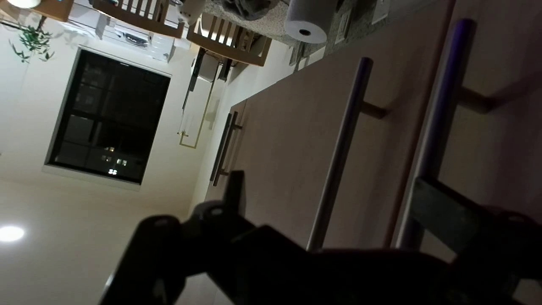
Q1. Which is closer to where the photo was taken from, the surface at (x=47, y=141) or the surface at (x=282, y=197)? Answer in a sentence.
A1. Measured from the camera, the closer of the surface at (x=47, y=141) and the surface at (x=282, y=197) is the surface at (x=282, y=197).

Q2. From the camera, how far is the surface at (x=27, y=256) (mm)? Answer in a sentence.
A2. From the lens, the surface at (x=27, y=256) is about 4026 millimetres away.

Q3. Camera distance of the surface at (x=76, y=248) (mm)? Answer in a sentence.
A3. Seen from the camera, the surface at (x=76, y=248) lies at a depth of 4196 millimetres.

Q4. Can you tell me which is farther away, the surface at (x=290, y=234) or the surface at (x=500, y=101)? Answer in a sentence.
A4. Between the surface at (x=290, y=234) and the surface at (x=500, y=101), the greater distance from the camera belongs to the surface at (x=290, y=234).

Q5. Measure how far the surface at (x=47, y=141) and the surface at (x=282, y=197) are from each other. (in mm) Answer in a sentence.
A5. The straight-line distance between the surface at (x=47, y=141) and the surface at (x=282, y=197) is 4959 millimetres.

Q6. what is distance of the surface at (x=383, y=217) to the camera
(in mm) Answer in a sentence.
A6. The image puts the surface at (x=383, y=217) at a depth of 221 millimetres.

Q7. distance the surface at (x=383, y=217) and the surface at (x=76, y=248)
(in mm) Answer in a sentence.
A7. The real-world distance between the surface at (x=383, y=217) and the surface at (x=76, y=248) is approximately 4981 millimetres.

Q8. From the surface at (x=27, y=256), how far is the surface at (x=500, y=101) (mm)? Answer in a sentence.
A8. The 3D distance between the surface at (x=27, y=256) and the surface at (x=500, y=101) comes to 5260 millimetres.

